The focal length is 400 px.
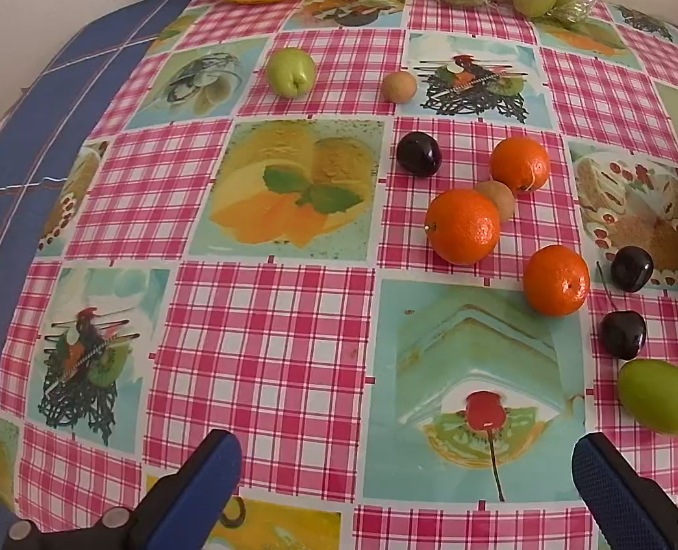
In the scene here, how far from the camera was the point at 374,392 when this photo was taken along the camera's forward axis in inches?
7.34

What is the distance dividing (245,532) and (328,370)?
0.10 metres

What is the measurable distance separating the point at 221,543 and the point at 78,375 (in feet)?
0.46

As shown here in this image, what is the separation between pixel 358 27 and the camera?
1.053 ft

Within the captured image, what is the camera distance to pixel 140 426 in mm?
194

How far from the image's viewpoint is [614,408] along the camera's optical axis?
0.16 m

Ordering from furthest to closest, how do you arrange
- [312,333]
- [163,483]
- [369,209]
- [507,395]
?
1. [369,209]
2. [312,333]
3. [507,395]
4. [163,483]

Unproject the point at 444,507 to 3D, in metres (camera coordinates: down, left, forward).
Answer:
(0.107, -0.046, 0.157)

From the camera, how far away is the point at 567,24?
0.31m

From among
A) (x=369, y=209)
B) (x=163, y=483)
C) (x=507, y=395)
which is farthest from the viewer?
(x=369, y=209)

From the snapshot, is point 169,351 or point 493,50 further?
point 493,50

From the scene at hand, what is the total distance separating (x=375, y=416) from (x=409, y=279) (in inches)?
2.93

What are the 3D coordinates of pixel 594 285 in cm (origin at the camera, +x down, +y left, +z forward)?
(0.3, -14.5, 19.5)

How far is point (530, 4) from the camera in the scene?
298 mm

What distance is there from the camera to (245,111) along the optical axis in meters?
0.29

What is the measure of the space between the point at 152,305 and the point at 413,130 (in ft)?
0.67

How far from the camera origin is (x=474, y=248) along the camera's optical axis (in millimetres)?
186

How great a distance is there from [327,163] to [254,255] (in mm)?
77

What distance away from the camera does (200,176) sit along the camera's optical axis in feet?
0.87

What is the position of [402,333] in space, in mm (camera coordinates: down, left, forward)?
(30, -32, 197)

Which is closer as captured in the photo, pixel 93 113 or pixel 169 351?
pixel 169 351

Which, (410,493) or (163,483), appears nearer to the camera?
(163,483)

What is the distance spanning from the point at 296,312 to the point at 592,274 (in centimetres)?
17.0
